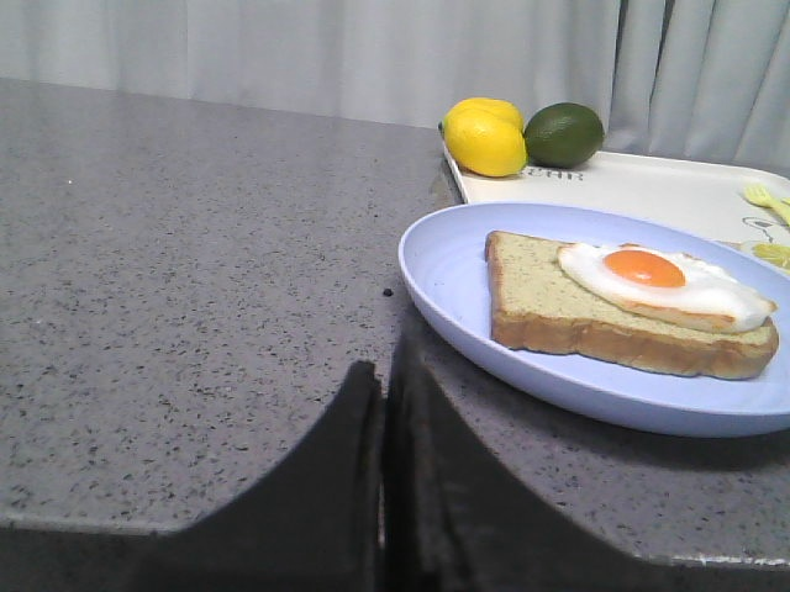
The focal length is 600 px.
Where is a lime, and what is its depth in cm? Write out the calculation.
Pixel: (563, 135)
Edge pixels: (557, 103), (572, 167)
Size in the image = √((572 - 557)² + (167 - 103)²) = 66 px
Real size ≈ 6.6 cm
Depth = focal length × real size / size in the image = 600 × 6.6 / 66 = 60.0 cm
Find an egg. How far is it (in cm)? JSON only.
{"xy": [684, 290], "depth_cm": 30.2}
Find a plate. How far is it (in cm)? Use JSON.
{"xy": [440, 249], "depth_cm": 36.3}
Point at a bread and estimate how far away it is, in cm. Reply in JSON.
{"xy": [541, 311], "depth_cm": 28.5}
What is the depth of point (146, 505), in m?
0.189
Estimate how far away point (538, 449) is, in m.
0.233
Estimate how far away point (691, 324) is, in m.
0.285
